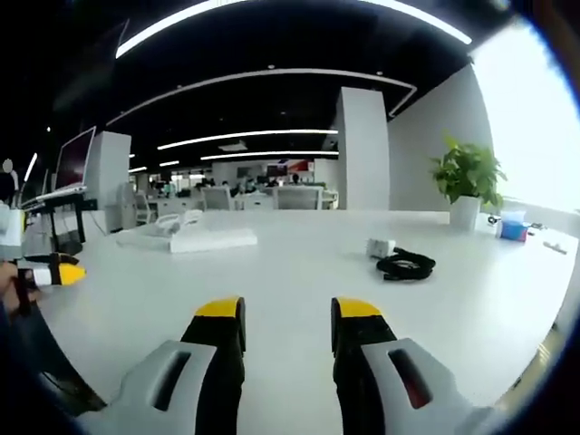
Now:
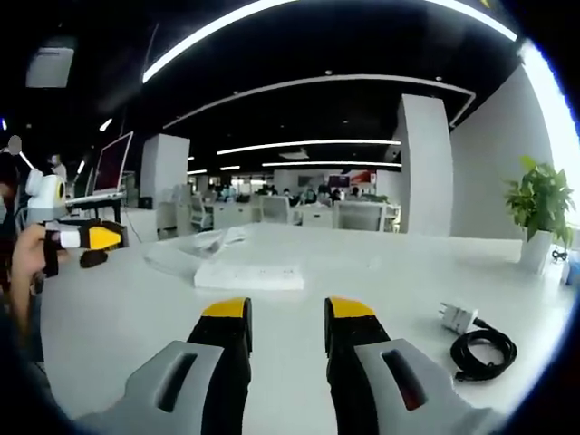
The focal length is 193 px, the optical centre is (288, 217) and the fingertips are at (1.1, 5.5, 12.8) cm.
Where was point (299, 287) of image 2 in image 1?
[252, 242]
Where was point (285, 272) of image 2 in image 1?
[242, 233]
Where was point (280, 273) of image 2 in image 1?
[238, 233]
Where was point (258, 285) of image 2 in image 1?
[222, 245]
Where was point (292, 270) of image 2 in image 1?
[246, 232]
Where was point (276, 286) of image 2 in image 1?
[235, 244]
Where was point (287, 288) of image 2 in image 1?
[245, 245]
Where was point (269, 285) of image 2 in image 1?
[230, 244]
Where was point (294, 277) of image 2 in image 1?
[248, 235]
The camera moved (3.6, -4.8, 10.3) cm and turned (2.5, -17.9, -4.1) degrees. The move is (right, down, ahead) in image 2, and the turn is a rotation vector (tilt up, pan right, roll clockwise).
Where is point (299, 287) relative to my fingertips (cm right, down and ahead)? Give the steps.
Match in image 1: (252, 242)
Lens distortion: too large to triangulate
Depth by eye ≈ 33.8 cm
Right of the camera ≈ 2.1 cm
Down from the camera ≈ 13.0 cm
Offset = (right, down, depth) - fingertips = (2.1, 13.0, 33.8) - (1.1, 5.5, 12.8) = (1.0, 7.5, 21.0) cm
Between the fingers? no
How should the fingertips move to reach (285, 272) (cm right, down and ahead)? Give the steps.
Match in image 1: (242, 233)
Lens distortion: small
Without the rotation = (242, 233) rotated by (-2.5, 17.9, 4.1) degrees = (302, 240)
Shift in y = 240 - 272 = -32 px
Pixels from centre = 240 - 217 = 23 px
Depth = (focal length · move down - pixels from centre · move ahead) / shift = (193 · (-4.8) - 23 · 10.3) / (-32) = (-926.4 - 236.9) / (-32) = -1163.3 / (-32) = 36.4 cm
Right of the camera ≈ -0.5 cm
Down from the camera ≈ 10.8 cm
Offset = (right, down, depth) - fingertips = (-0.5, 10.8, 36.4) - (1.1, 5.5, 12.8) = (-1.6, 5.3, 23.6) cm
Between the fingers? no
